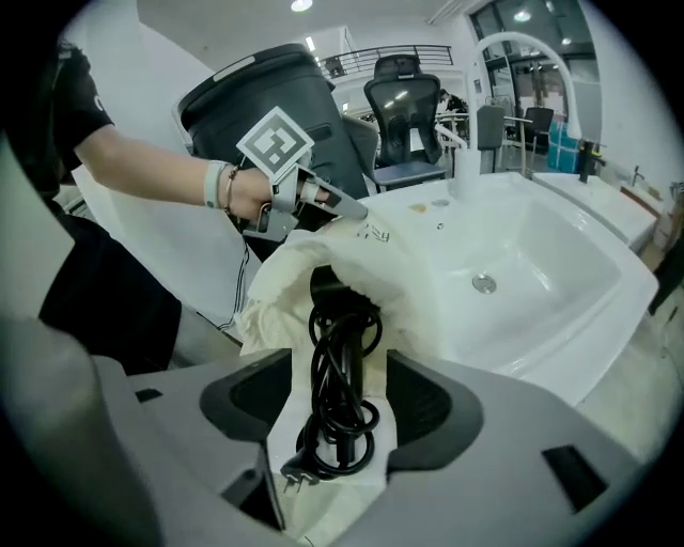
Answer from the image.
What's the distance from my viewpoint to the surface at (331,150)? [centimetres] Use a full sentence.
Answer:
The range from the camera to the surface at (331,150) is 47.6 cm.
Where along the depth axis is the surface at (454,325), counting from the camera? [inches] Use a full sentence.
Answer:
From where the picture was taken, the surface at (454,325) is about 11.4 in away.
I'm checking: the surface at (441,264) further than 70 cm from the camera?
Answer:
no
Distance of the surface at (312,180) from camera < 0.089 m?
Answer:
no
